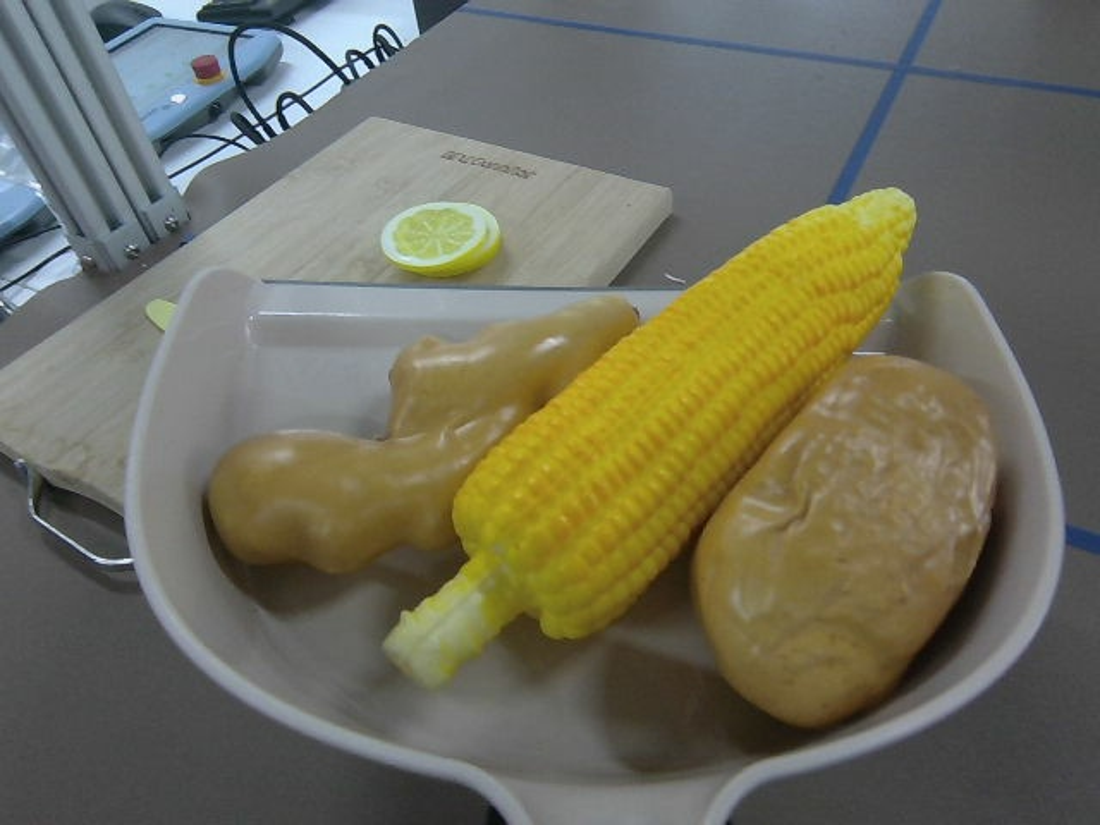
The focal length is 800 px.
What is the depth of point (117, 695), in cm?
29.7
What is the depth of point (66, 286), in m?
0.478
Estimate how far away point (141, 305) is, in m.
0.438
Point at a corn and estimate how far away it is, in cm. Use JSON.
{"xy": [581, 506], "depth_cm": 18.4}
